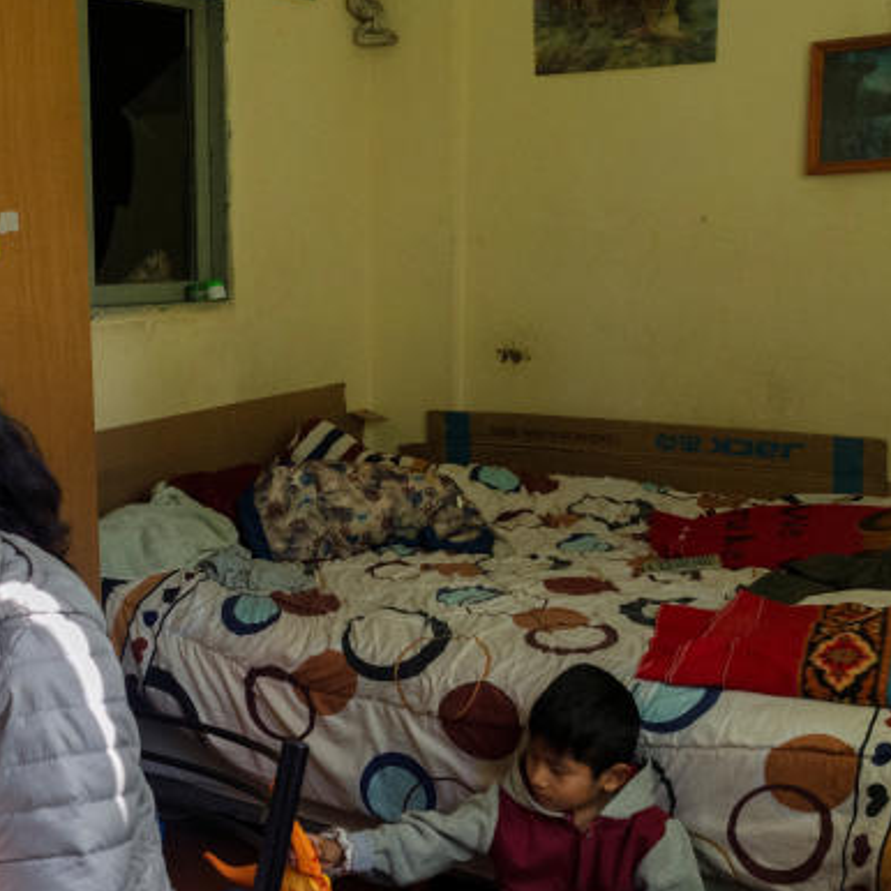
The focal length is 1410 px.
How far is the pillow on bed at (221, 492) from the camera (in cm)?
374.2
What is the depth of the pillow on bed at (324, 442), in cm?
409.8
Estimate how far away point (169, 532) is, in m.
3.396
